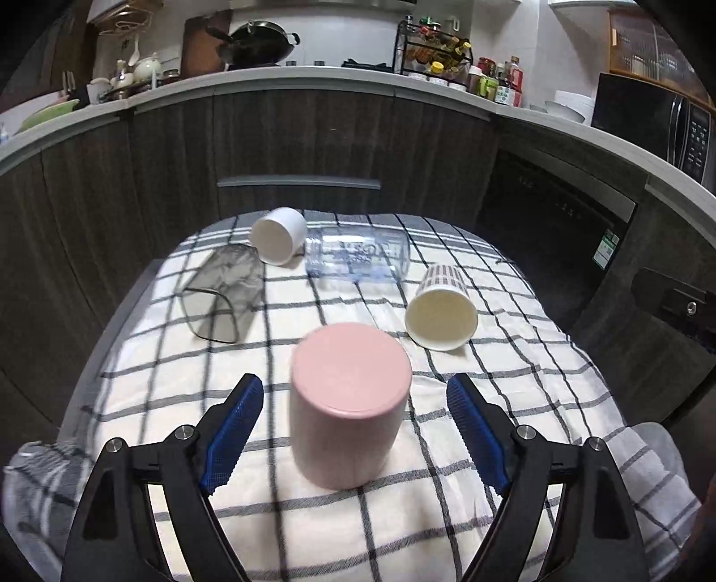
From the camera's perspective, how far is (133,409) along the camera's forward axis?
17.2 centimetres

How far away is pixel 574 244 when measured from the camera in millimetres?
503

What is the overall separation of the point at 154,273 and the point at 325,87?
1056 mm

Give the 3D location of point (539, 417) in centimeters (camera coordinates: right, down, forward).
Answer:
(18.7, 11.5, 21.4)

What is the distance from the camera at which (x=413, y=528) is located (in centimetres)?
14.1

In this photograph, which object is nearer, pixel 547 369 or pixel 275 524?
pixel 275 524

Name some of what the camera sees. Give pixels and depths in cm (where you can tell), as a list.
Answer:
- clear jar (358, 257)
- oven (550, 233): 59.1 cm
- smoky clear pitcher (221, 295)
- patterned paper cup (441, 309): 25.4 cm
- pink cup (347, 403): 10.8 cm
- white cup (279, 235): 33.1 cm

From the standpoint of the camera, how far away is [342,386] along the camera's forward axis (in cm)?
11.5

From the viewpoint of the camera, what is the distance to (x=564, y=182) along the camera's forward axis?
50.3cm

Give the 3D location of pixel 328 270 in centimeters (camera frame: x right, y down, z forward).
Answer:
(-3.4, -4.1, 33.9)

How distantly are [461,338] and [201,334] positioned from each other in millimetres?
267

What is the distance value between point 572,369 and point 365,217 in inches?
17.11

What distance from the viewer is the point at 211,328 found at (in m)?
0.259

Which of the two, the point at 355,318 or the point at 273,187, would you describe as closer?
the point at 355,318

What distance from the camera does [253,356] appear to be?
0.805 feet

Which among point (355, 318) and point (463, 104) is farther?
point (463, 104)

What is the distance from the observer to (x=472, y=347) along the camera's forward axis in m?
0.286

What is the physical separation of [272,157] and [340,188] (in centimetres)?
26.3
